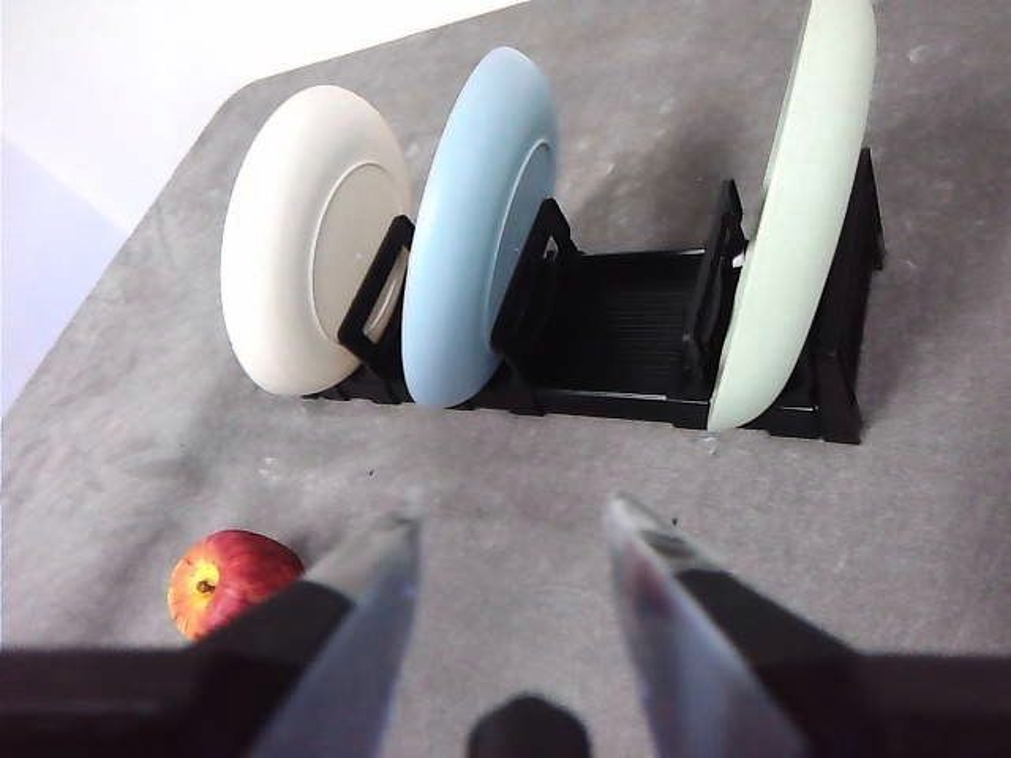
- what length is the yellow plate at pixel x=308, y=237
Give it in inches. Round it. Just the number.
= 7
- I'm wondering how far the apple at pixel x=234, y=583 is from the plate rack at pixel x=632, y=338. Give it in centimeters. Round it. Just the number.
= 27
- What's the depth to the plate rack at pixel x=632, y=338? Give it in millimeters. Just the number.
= 436
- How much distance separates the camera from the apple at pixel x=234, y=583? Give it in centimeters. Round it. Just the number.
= 41
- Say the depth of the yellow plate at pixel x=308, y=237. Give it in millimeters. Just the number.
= 415
